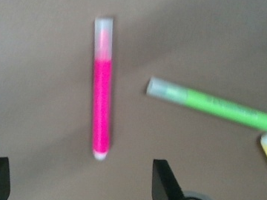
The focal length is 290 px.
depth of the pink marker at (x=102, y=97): 262 mm
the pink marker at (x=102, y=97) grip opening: 17 mm
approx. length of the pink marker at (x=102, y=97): 136 mm
